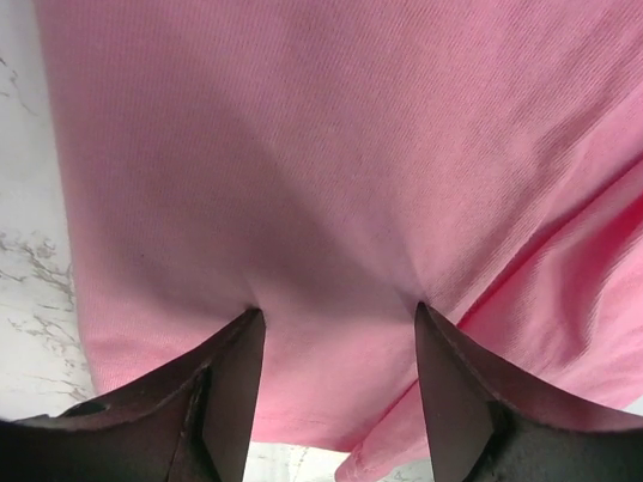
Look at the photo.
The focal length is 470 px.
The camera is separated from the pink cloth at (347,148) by 4.1 in.
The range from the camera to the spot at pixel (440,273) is 5.2 in.
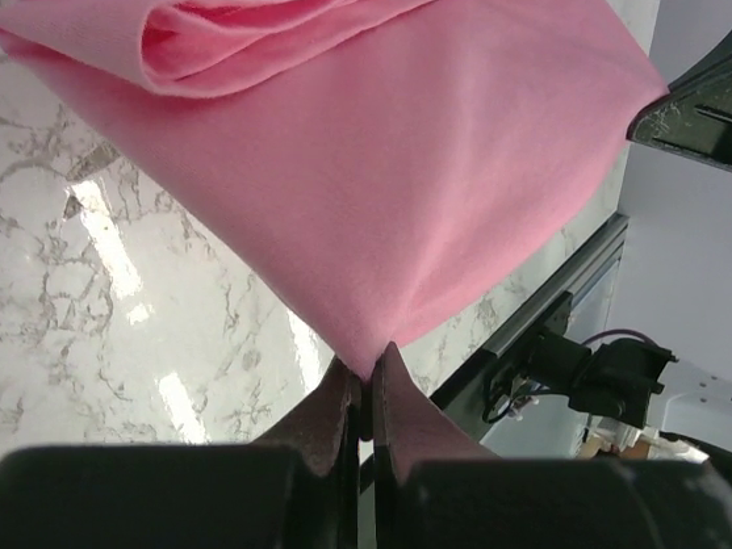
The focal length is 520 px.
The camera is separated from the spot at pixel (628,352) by 21.4 in.
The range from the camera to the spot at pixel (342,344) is 5.1 in.
